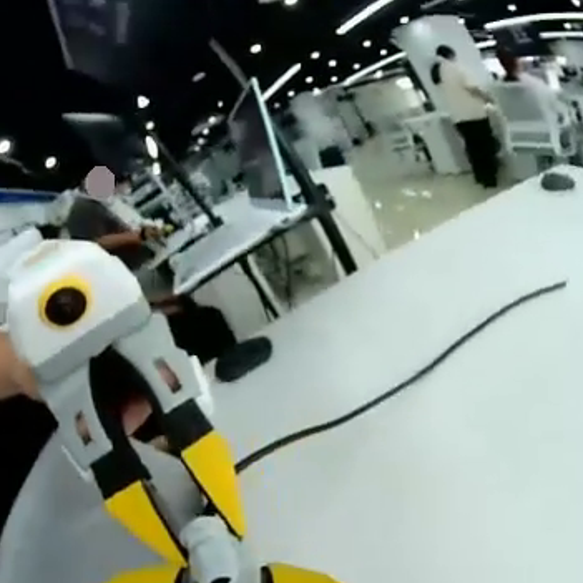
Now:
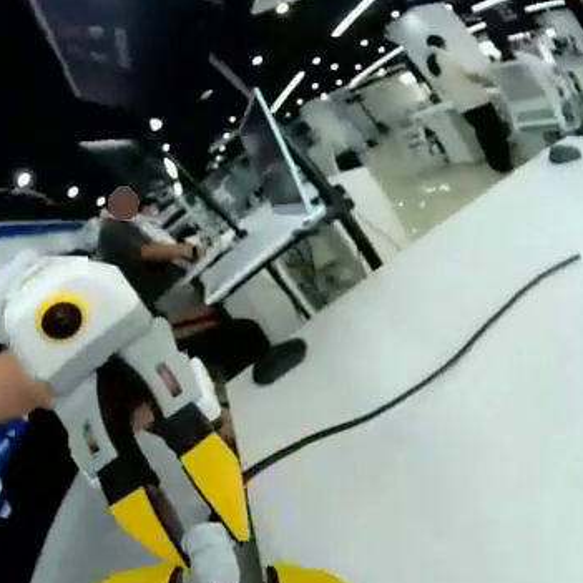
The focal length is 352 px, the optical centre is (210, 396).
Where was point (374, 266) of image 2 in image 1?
[348, 270]
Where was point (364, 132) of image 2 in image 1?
[352, 130]
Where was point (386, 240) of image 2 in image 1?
[362, 243]
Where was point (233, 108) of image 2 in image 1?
[223, 93]
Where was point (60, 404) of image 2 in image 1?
moved
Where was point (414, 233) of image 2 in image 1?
[389, 236]
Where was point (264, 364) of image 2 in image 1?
[229, 361]
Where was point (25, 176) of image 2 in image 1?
[5, 144]
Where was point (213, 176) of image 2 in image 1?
[192, 159]
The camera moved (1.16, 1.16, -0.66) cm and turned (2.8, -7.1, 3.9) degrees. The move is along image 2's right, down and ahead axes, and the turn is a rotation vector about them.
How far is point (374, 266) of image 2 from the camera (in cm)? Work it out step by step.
Match in image 1: (348, 270)
Lens distortion: too large to triangulate
Estimated depth ≈ 67.7 cm
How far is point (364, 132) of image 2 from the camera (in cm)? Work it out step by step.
Match in image 1: (352, 130)
Lens distortion: too large to triangulate
Estimated depth ≈ 381.2 cm
